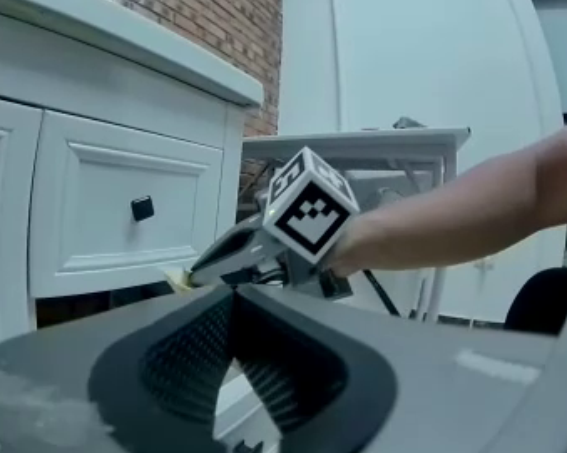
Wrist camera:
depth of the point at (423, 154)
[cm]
59.0
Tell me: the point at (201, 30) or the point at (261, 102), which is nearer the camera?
point at (261, 102)
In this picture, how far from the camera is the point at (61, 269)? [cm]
24.2
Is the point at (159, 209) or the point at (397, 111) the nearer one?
point at (159, 209)
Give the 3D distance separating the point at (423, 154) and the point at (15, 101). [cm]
77.0
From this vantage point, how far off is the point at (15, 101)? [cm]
14.9
